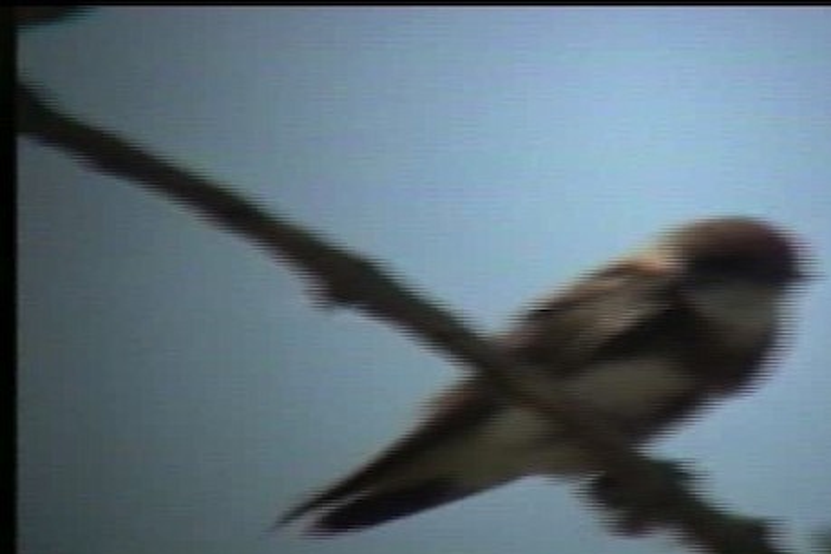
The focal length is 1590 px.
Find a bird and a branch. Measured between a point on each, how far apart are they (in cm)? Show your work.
Bird: pixel (601, 362), depth ~ 33.0 cm
Branch: pixel (625, 466), depth ~ 32.1 cm
Offset across the image ~ 2.2 cm
Depth offset = 33.0 - 32.1 = 0.9 cm
Straight-line distance = sqrt(offset across the image**2 + depth offset**2) = sqrt(2.2**2 + 0.9**2) = 2.4 cm
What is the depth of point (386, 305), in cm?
31.5
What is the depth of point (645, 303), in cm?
33.1
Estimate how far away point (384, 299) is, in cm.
31.5
